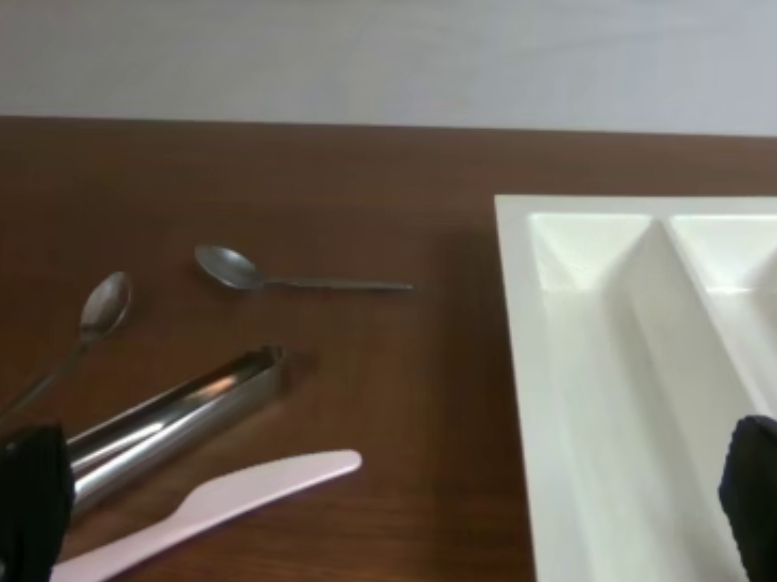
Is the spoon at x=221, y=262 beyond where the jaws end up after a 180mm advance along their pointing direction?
Yes.
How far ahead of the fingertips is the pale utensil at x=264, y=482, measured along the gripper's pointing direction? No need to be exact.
144mm.
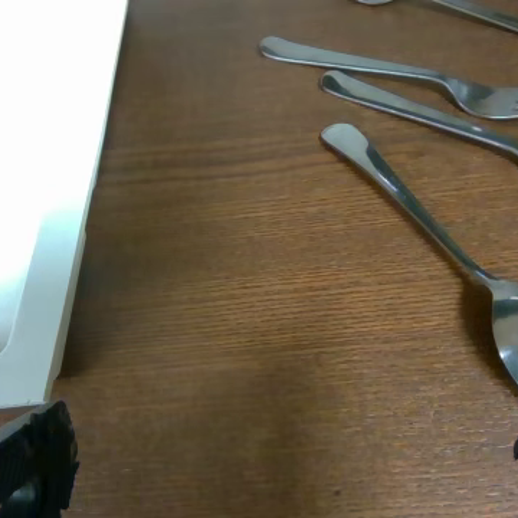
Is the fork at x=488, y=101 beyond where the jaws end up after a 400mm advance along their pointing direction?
No.
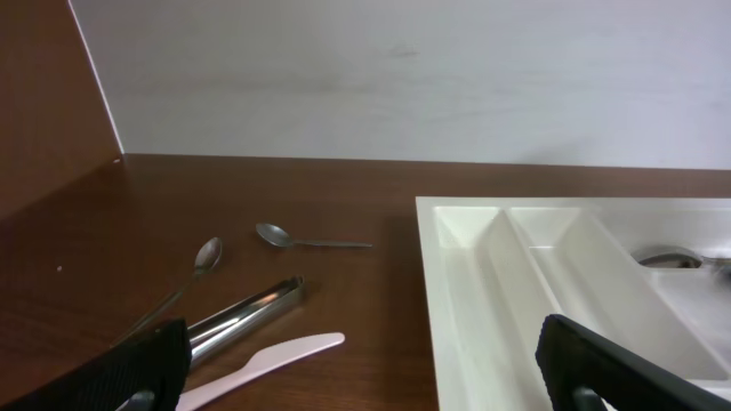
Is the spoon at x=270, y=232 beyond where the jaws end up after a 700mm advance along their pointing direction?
No.
